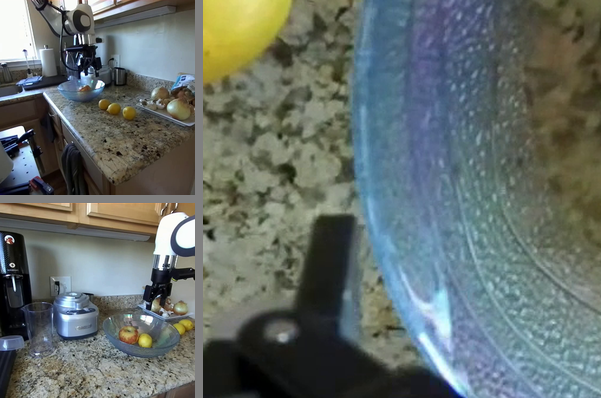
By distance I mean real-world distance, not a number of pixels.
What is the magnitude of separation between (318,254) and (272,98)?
0.194 m

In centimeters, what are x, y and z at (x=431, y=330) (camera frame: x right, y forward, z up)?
(0.8, 24.6, -3.7)

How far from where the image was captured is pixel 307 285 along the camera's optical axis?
5.15 inches

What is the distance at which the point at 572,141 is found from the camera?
0.320 metres

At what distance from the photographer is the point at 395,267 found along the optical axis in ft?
0.772

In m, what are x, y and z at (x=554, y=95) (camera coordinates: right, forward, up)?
(0.056, 0.313, 0.038)

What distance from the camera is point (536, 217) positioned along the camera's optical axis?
11.65 inches

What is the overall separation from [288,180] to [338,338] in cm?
22.8

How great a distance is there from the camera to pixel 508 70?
0.272m

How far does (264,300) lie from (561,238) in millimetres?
124

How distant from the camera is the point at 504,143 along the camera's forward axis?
0.281m

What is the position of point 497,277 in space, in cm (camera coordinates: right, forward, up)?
(3.1, 27.7, -2.5)

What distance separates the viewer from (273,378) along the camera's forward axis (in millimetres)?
107

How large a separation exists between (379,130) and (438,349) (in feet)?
0.220

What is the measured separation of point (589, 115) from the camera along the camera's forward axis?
0.316 meters

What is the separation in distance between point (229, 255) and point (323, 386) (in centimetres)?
25.8

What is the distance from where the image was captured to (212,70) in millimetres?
274
